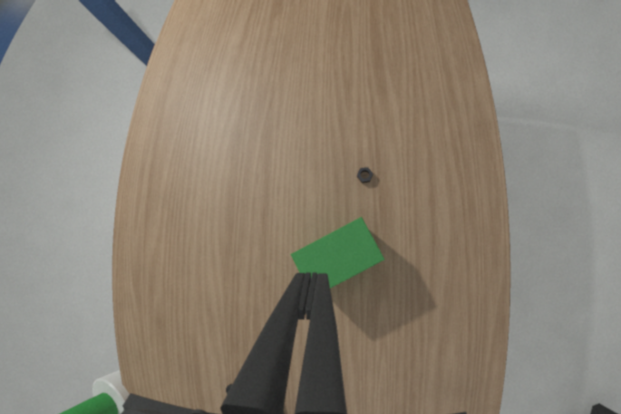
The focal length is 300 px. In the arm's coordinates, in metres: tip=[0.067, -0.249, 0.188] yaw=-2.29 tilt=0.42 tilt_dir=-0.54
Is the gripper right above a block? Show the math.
Block: at (340, 253)
Where the gripper would land: (336, 267)
Offset right in the picture ~ 0.004 m
Offset up in the picture ~ 0.014 m
Picture right, in the arm's axes = (cos(yaw), sin(yaw)) = (cos(-2.29), sin(-2.29)) = (-0.659, -0.752)
Picture up, in the arm's axes = (-sin(yaw), cos(yaw)) = (0.752, -0.659)
Move = offset right * picture right + offset up * picture up = 0.004 * (-0.659, -0.752) + 0.014 * (0.752, -0.659) = (0.008, -0.012) m
Goal = tip + move = (0.067, -0.249) + (0.008, -0.012) = (0.075, -0.261) m
Distance to move = sqrt(0.008**2 + (-0.012)**2) = 0.014 m
Lined up (within 0.02 m)? 0.014 < 0.02, so yes
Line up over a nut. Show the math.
Nut: at (364, 170)
Where the gripper would land: (336, 267)
Offset right in the picture ~ 0.026 m
Offset up in the picture ~ 0.107 m
Picture right, in the arm's axes = (cos(yaw), sin(yaw)) = (cos(-2.29), sin(-2.29)) = (-0.659, -0.752)
Picture up, in the arm's axes = (-sin(yaw), cos(yaw)) = (0.752, -0.659)
Move = offset right * picture right + offset up * picture up = 0.026 * (-0.659, -0.752) + 0.107 * (0.752, -0.659) = (0.063, -0.090) m
Goal = tip + move = (0.067, -0.249) + (0.063, -0.090) = (0.130, -0.339) m
Distance to move = sqrt(0.063**2 + (-0.090)**2) = 0.110 m
Already lined up (within 0.02 m)? 0.110 >= 0.02, so no
